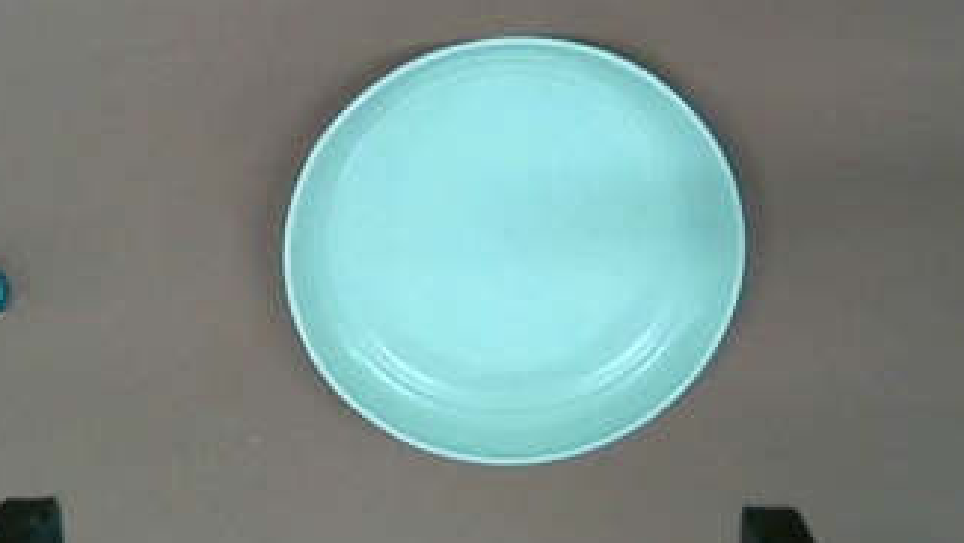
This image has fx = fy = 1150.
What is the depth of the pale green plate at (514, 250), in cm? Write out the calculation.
Real span ~ 19.9 cm
Opposite edges: (283, 250), (743, 250)
Span in the image = 743 - 283 = 460 px
Distance from the camera = focal length * real span / span in the image = 1150 * 19.9 / 460 = 49.8 cm
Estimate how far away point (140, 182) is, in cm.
50.5
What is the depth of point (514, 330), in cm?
52.7
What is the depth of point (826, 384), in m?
0.545
